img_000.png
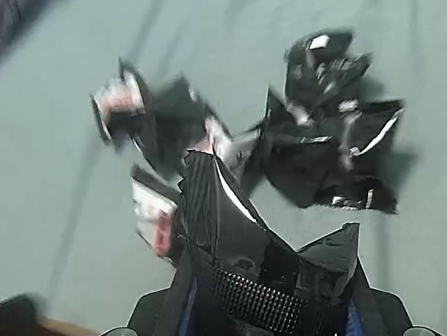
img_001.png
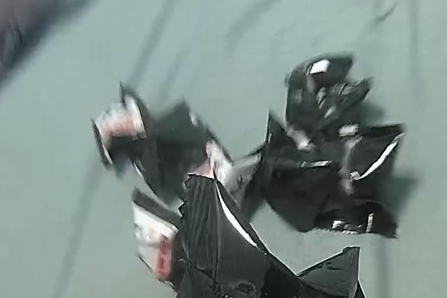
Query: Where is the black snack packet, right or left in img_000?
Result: right
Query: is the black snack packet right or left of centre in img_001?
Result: right
